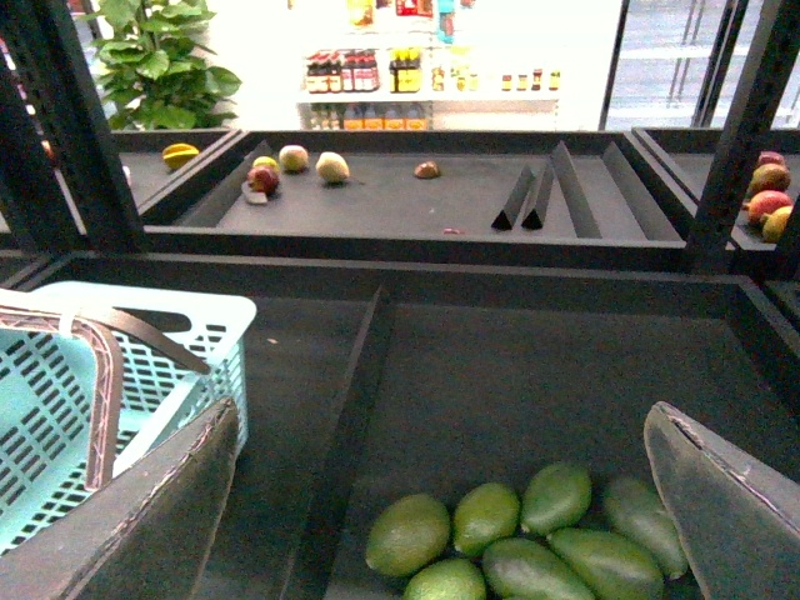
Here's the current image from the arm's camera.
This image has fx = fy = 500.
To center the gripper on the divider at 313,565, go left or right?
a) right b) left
b) left
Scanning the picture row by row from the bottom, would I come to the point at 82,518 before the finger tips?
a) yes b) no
a) yes
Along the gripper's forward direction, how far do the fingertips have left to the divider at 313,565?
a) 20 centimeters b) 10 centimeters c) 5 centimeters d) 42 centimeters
a) 20 centimeters
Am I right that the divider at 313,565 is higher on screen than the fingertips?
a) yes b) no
b) no
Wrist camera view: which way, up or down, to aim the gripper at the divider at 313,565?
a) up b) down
b) down
